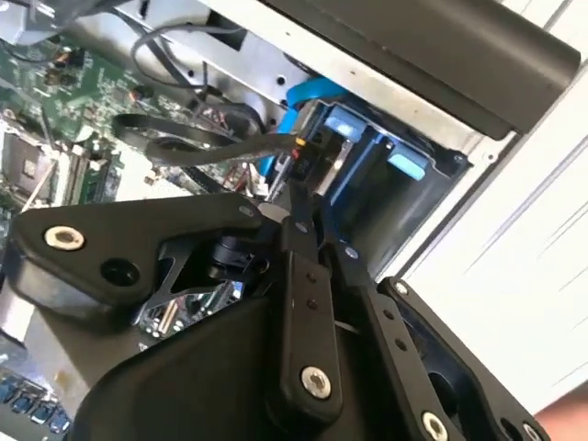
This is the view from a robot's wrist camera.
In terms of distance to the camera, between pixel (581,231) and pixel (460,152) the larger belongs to pixel (581,231).
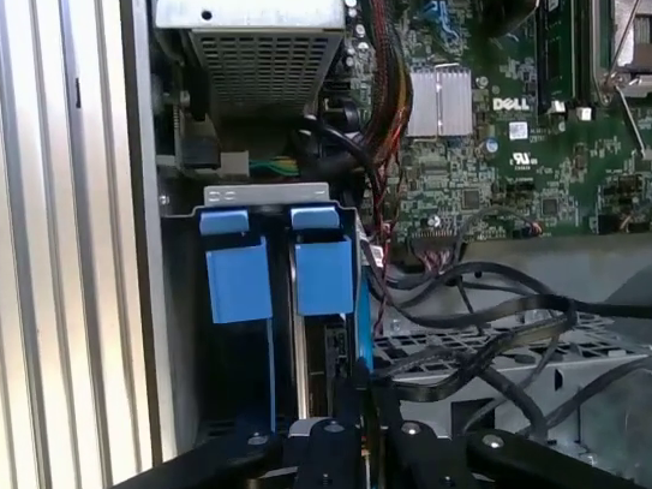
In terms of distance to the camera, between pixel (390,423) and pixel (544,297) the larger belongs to pixel (544,297).
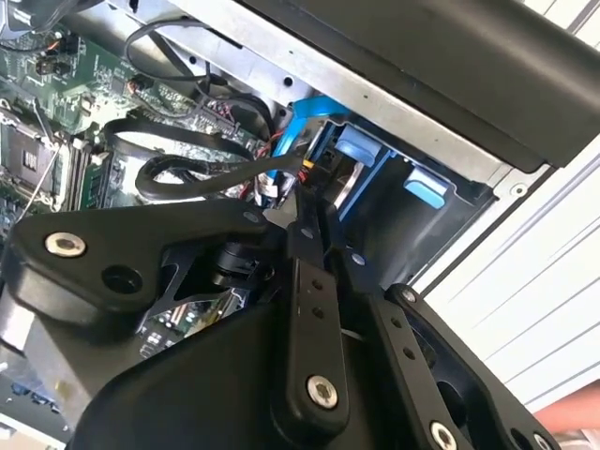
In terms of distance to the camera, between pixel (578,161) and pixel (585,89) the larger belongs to pixel (578,161).
